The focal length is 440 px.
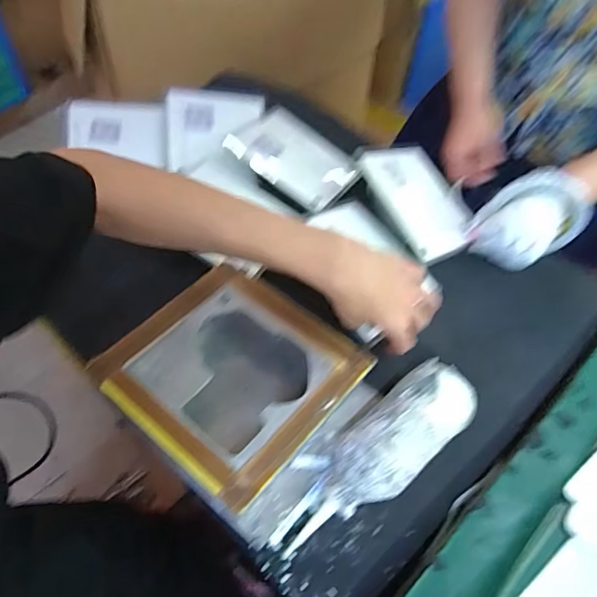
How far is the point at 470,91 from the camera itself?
2.069ft

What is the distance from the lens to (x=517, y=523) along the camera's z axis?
391mm

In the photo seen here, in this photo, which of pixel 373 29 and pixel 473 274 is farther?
pixel 373 29

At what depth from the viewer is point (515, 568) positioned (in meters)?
0.364

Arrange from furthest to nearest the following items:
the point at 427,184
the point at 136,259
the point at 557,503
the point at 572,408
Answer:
1. the point at 427,184
2. the point at 136,259
3. the point at 572,408
4. the point at 557,503

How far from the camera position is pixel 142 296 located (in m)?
0.583

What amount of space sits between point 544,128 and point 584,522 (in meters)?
0.539

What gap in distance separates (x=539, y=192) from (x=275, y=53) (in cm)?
56.7

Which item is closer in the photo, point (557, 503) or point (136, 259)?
point (557, 503)

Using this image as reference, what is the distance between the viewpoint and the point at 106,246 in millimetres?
573

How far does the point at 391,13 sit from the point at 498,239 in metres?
1.755

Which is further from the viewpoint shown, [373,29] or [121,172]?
[373,29]

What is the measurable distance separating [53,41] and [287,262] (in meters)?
2.119

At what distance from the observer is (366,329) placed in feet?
1.643

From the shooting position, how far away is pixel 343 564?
0.379 m

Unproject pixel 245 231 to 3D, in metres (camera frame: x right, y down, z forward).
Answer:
(-0.046, -0.053, 0.387)

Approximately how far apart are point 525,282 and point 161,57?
0.729 metres

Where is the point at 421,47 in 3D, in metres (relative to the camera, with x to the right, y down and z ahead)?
(0.485, -0.982, 1.955)

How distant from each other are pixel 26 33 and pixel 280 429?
2224mm

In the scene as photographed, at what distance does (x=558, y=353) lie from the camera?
0.516 metres

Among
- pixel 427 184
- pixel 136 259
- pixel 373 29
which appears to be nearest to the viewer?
pixel 136 259

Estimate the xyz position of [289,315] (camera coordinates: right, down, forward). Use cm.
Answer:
(-1.0, 2.2, 48.3)

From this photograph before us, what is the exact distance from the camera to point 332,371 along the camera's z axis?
44.2 cm
